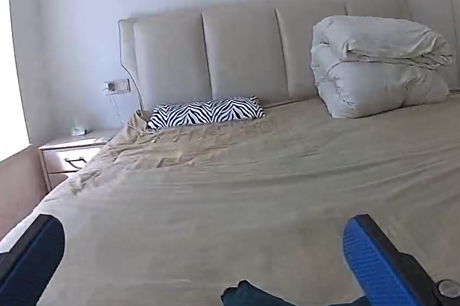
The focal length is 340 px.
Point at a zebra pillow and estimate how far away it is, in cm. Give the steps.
Position in the image: (230, 109)
Edges: (150, 118), (260, 106)
Apparent size = √((260 − 150)² + (118 − 106)²) = 111 px
Actual size ≈ 61.0 cm
Distance from the camera = focal length × actual size / apparent size = 340 × 61.0 / 111 = 186.8 cm
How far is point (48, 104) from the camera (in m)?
2.42
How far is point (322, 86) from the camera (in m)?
1.76
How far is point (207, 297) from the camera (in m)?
0.44
